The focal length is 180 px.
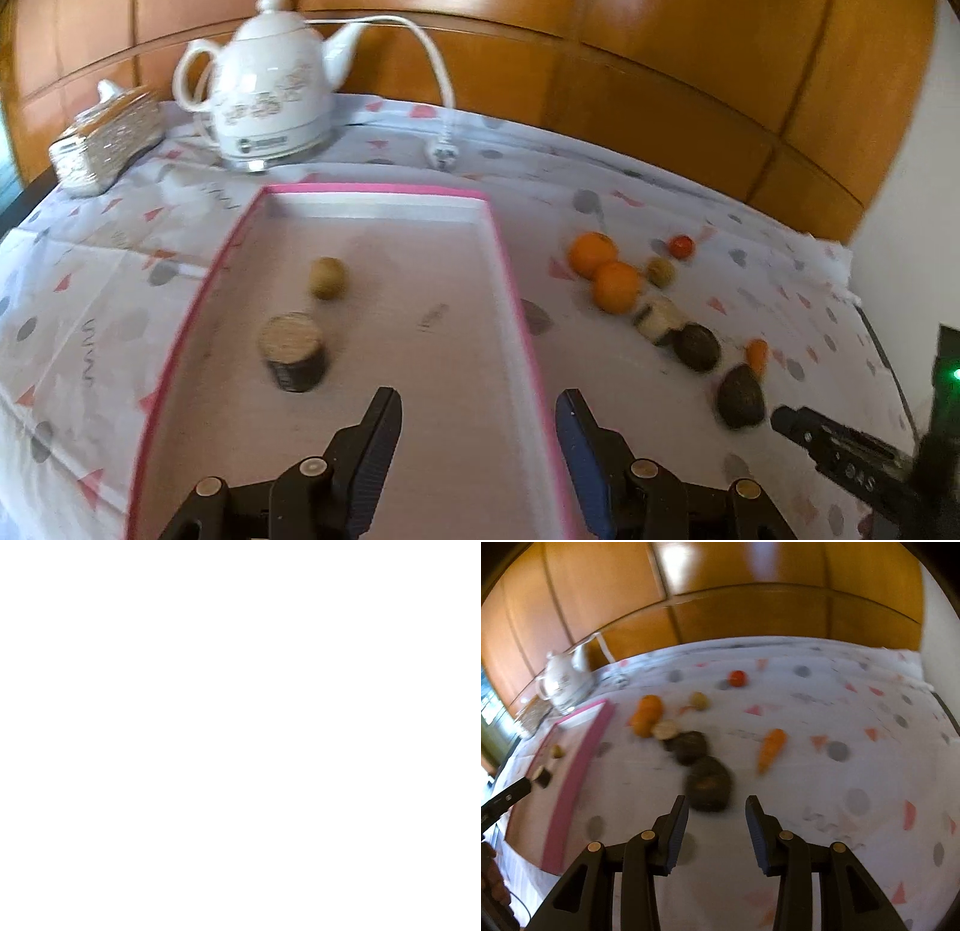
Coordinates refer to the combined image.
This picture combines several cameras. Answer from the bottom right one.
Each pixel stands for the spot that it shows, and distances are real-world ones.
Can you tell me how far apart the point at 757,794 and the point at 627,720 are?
22.8 cm

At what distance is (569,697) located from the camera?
37.1 centimetres

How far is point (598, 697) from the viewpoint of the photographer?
0.337 metres

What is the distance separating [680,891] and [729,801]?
0.281 ft

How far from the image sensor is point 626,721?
272 mm

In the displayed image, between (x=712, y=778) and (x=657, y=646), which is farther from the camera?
(x=657, y=646)

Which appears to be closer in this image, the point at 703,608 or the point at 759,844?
the point at 759,844

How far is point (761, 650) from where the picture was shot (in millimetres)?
354

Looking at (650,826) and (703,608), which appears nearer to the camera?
(650,826)

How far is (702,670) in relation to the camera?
0.305 m

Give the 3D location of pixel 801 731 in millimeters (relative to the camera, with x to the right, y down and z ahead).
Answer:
(101, -22, 201)

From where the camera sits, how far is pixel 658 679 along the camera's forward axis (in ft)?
1.072

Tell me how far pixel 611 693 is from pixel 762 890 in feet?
1.327

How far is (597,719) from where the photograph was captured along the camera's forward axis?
25.3 cm

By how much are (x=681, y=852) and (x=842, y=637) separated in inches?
21.67

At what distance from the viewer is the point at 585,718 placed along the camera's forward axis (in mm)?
309

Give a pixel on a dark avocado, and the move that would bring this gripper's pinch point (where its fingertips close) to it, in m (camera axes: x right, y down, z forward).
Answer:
(709, 784), offset (-0.007, -0.008, 0.021)

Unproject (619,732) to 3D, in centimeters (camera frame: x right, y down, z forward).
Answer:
(-14.9, -2.6, 25.4)
